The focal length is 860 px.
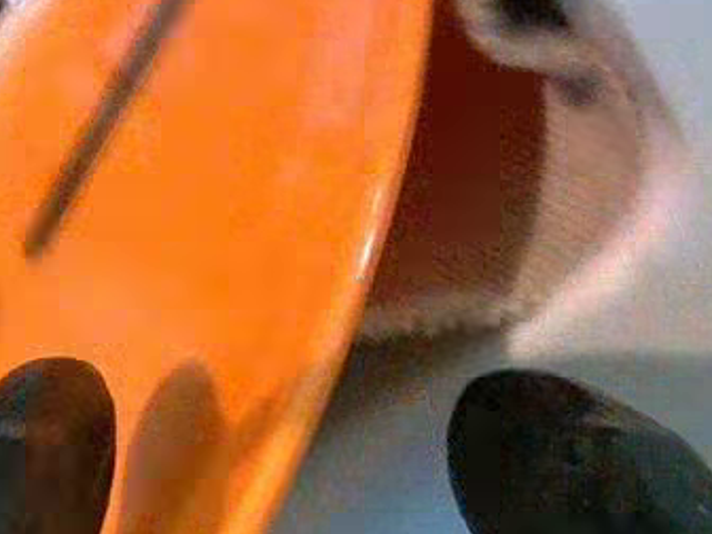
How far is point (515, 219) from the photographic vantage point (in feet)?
0.360

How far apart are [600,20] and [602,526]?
0.166 feet

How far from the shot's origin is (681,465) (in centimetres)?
7.4

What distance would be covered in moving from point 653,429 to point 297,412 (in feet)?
0.107

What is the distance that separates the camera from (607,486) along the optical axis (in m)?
0.073

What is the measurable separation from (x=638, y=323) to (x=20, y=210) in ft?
0.460

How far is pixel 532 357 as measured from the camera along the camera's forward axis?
108 mm

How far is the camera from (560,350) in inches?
4.24

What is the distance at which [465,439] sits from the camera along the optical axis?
101mm

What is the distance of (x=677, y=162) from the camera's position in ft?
0.322

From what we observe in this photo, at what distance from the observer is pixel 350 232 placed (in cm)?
9.5

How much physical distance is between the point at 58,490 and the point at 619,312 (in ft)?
0.223

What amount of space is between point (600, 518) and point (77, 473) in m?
0.046

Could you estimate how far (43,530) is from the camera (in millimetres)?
64

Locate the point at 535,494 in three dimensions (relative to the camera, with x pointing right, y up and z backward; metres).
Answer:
(0.017, -0.022, -0.083)

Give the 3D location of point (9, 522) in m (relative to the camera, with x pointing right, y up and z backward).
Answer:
(-0.027, -0.020, -0.062)

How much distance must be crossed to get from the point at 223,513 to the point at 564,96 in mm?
63

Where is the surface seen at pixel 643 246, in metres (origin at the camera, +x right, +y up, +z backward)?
(0.032, 0.002, -0.102)
